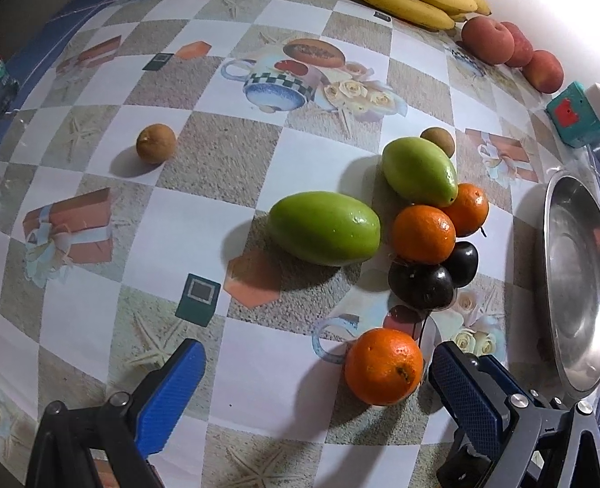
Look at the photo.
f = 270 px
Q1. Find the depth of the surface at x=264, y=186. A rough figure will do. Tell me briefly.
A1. Estimated at 16 cm.

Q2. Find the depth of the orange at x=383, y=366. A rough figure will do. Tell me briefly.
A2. Estimated at 11 cm.

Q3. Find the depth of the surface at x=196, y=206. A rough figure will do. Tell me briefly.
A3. Estimated at 15 cm.

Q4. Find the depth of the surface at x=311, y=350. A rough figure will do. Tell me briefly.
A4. Estimated at 14 cm.

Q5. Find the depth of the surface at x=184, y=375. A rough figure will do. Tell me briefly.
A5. Estimated at 9 cm.

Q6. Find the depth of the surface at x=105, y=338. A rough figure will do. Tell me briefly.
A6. Estimated at 13 cm.

